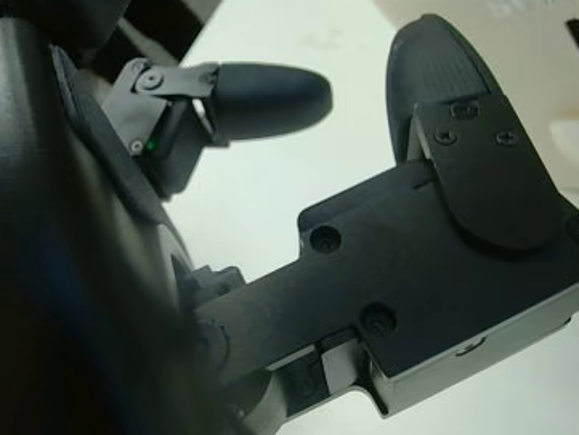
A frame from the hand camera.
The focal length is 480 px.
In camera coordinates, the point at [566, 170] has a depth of 235 millimeters.
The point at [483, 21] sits 153 millimeters from the camera.
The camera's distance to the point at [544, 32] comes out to 153 millimeters.
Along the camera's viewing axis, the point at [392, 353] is 83 millimeters out.
